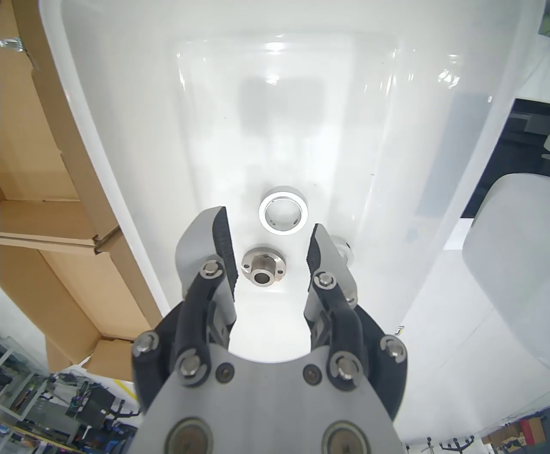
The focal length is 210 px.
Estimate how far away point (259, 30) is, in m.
0.141
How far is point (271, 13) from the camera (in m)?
0.135
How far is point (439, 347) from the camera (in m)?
1.438
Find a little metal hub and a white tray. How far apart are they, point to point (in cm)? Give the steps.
Little metal hub: pixel (262, 268), depth ≈ 23.5 cm
White tray: pixel (300, 107), depth ≈ 16.6 cm
Difference in the image plane ≈ 14.8 cm
Depth difference = 23.5 - 16.6 = 6.9 cm
Distance = √(difference in the image plane² + depth difference²) = √(14.8² + 6.9²) = 16.3 cm
